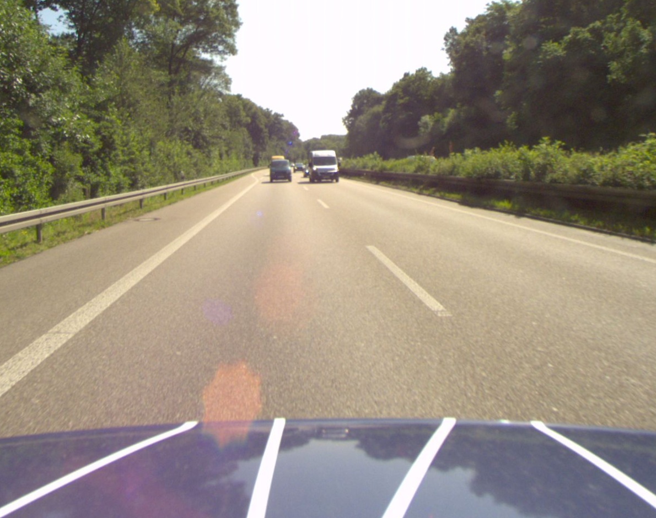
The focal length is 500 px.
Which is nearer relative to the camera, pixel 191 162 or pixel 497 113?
pixel 191 162

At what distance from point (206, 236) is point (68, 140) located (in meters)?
9.07

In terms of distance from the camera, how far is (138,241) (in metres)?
11.2

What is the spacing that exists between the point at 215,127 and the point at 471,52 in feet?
103

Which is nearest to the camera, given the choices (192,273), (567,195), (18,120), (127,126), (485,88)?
(192,273)

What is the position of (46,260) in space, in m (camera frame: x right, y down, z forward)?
(-5.36, 0.03, 9.13)

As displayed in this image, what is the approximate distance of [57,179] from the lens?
50.7 ft

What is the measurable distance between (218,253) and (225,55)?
186ft

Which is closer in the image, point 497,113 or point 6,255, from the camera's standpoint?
point 6,255

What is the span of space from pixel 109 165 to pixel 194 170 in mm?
13933

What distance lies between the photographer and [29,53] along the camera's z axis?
13.9 metres

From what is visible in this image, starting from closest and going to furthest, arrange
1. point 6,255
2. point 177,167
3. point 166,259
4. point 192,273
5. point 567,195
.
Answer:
point 192,273 → point 166,259 → point 6,255 → point 567,195 → point 177,167

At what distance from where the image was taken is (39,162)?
14.1 meters

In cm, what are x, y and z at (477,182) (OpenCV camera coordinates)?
(505, -275, 1785)

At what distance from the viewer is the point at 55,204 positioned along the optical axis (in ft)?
50.5

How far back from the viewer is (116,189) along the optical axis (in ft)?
66.5

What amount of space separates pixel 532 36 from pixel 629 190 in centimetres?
4094

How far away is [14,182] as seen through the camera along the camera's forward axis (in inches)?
481

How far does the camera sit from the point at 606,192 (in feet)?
35.6

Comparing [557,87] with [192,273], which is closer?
[192,273]

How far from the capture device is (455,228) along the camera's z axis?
1196cm

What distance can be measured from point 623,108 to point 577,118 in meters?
4.49

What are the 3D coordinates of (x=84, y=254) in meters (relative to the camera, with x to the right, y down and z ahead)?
(-4.81, -0.08, 9.53)
